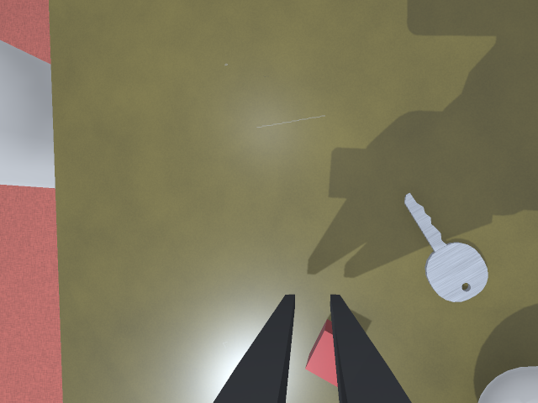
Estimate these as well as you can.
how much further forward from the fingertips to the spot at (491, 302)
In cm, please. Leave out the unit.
0.8
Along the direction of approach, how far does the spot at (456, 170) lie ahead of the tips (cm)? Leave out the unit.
2.0
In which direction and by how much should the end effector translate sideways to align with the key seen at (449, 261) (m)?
right: 0.064
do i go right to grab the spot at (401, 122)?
yes
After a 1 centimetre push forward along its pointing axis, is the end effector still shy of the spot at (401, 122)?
yes
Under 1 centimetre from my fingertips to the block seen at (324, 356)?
no
